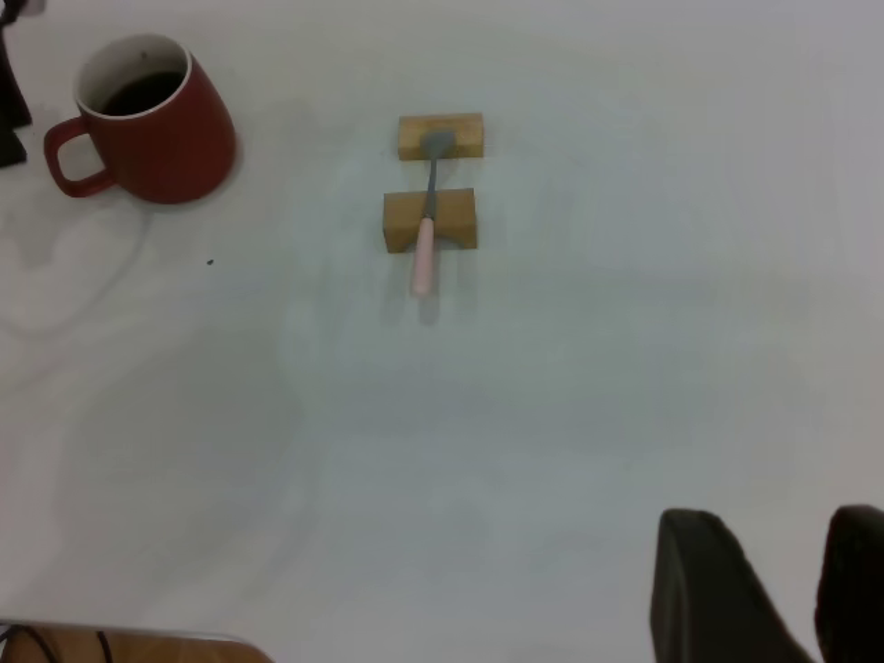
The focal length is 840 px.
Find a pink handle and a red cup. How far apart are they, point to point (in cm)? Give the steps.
Pink handle: pixel (421, 276), depth ≈ 53.3 cm
Red cup: pixel (170, 152), depth ≈ 56.2 cm
Gap across the image ≈ 18.7 cm
Depth gap = 56.2 - 53.3 = 2.9 cm
Total distance = √(gap across the image² + depth gap²) = √(18.7² + 2.9²) = 18.9 cm
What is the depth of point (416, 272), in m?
0.535
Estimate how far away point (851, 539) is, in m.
0.120
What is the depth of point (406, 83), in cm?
64.8
